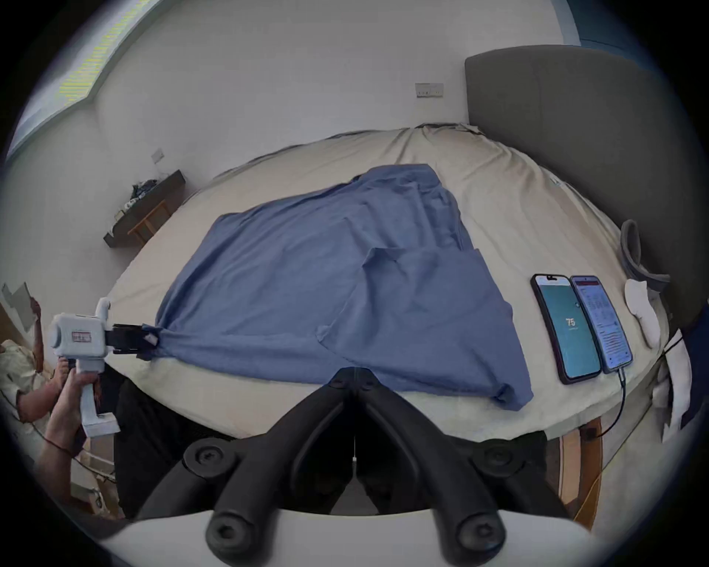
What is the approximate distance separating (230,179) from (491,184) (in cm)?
130.8

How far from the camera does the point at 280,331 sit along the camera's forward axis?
261 mm

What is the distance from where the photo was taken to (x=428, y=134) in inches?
33.63

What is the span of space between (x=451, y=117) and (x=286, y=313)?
1.50 meters

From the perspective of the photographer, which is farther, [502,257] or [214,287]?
[214,287]

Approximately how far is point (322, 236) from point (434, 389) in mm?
311

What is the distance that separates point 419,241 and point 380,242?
6.3 centimetres

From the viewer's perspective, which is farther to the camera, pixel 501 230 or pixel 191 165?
pixel 191 165

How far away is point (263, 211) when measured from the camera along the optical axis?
0.53m

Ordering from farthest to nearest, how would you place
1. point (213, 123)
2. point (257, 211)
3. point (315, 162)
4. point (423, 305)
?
point (213, 123)
point (315, 162)
point (257, 211)
point (423, 305)

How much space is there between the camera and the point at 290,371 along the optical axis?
22.1 cm

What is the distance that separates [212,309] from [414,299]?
1.083 feet

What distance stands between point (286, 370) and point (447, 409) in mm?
178

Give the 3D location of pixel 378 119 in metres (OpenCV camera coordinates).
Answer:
(0.155, -1.046, 1.058)

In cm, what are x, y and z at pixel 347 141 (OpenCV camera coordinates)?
(-3.8, -76.9, 96.9)

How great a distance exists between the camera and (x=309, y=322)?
262mm

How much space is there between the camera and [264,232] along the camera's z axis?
0.45m

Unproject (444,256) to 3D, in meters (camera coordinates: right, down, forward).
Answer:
(0.132, -0.040, 0.289)

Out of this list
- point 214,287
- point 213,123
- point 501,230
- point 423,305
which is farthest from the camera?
point 213,123

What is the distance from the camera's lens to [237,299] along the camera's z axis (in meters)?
0.32

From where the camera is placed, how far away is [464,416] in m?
0.15

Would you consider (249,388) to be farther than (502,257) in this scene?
No

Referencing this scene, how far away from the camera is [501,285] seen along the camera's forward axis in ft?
0.79
